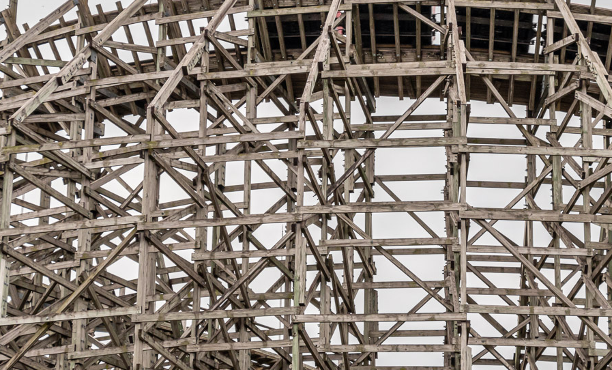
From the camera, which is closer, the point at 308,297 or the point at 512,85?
the point at 308,297

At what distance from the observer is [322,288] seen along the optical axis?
23.3m

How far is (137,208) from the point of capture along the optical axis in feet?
100

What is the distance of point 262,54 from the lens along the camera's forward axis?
2970cm

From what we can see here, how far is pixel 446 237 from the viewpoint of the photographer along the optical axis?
23.0m

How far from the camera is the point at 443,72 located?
948 inches

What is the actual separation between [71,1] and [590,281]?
1252cm

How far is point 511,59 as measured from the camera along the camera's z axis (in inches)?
1176

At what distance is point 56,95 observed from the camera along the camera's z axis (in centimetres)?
2699

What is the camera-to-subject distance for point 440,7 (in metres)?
29.1

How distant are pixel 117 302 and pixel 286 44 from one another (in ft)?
22.3

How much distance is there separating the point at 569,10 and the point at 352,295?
740 cm

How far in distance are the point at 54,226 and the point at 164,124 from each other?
2447 mm

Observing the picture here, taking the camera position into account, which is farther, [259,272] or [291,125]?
[291,125]

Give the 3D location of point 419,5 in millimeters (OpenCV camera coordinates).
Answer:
(2259, -3549, 29041)

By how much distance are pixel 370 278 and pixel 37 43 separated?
28.4 feet

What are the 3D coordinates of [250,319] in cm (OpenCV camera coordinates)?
(-99, 241, 2619)

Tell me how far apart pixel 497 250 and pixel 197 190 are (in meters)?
5.16

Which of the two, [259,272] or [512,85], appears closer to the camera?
[259,272]

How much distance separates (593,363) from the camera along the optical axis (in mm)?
24541

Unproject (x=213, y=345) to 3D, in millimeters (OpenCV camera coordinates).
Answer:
(-1413, 2468, 22514)
